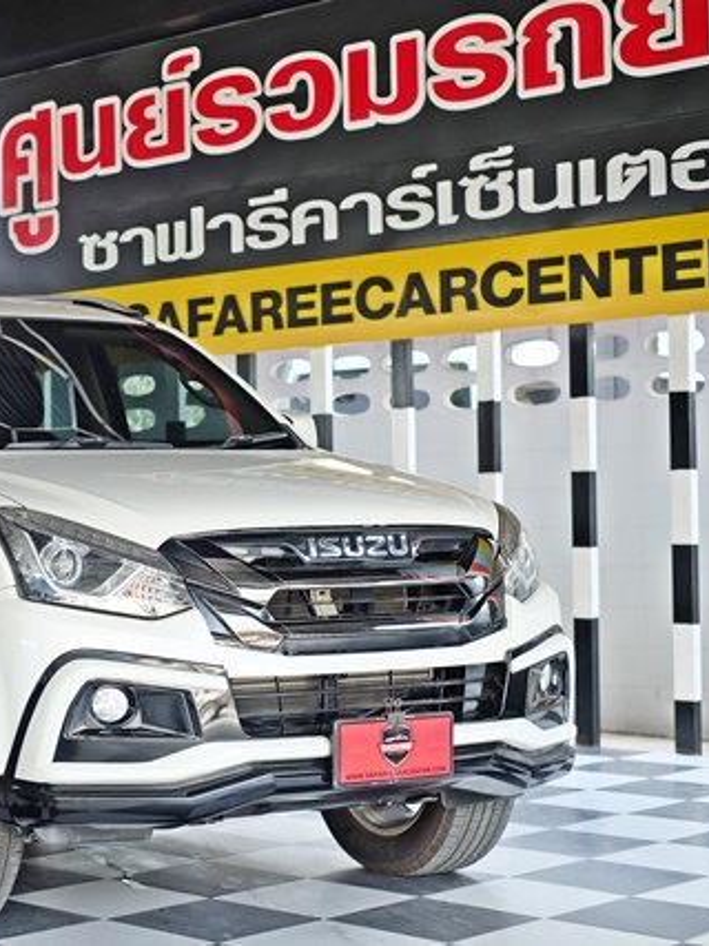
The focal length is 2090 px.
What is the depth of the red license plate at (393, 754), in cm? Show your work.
Edge pixels: (332, 753), (453, 743)
True size ≈ 28.2 cm
Size in the image = √((453 - 332)² + (753 - 743)²) = 121 px
Depth = focal length × true size / size in the image = 2090 × 28.2 / 121 = 487.1 cm
